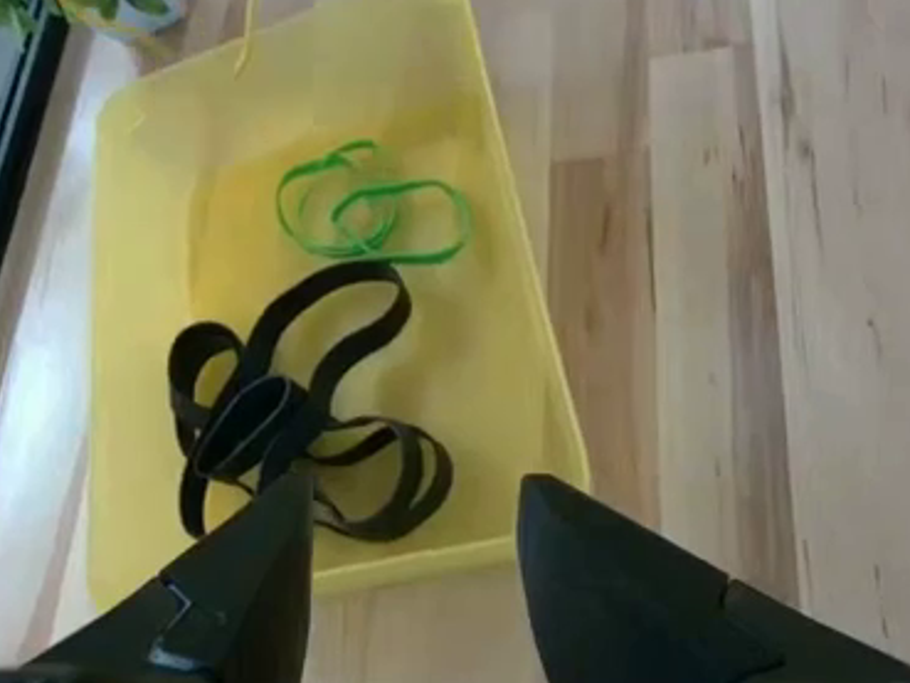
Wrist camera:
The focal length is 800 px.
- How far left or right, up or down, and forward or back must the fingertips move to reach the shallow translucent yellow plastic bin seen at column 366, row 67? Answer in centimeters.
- left 1 cm, up 7 cm, forward 32 cm
